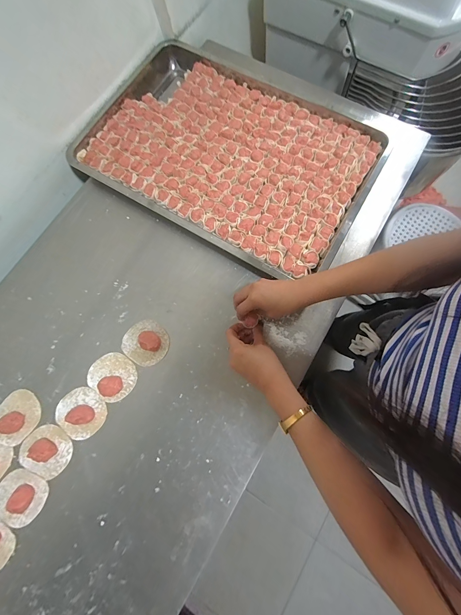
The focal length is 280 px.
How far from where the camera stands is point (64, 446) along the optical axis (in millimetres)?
532

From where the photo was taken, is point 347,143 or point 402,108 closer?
point 347,143

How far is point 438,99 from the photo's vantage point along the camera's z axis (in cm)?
62.4

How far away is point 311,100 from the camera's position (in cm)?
54.2

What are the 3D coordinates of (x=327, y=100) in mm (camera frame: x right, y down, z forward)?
(215, -462, 549)

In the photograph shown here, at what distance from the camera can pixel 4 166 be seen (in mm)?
507

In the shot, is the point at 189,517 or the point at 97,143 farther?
the point at 97,143

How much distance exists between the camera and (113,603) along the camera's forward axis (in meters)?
0.486

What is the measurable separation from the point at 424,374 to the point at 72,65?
766 millimetres

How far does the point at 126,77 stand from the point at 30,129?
25.1 cm

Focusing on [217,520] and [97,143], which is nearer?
[217,520]

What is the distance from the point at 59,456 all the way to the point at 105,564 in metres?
0.176

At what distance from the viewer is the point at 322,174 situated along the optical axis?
51.8cm

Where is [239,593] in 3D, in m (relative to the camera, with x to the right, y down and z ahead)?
(0.045, 1.048, 1.173)

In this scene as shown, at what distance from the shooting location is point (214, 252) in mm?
556

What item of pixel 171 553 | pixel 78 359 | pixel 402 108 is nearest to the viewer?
pixel 171 553

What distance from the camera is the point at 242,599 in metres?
1.170

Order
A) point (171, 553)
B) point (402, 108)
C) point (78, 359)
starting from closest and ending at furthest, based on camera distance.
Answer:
point (171, 553)
point (78, 359)
point (402, 108)

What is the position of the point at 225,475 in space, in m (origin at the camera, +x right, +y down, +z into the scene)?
(-0.005, 0.270, 0.497)

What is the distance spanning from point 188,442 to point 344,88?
99.8 centimetres

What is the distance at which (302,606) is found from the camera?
45.76 inches

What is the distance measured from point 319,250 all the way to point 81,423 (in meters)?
0.516

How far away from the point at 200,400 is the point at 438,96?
0.929 meters
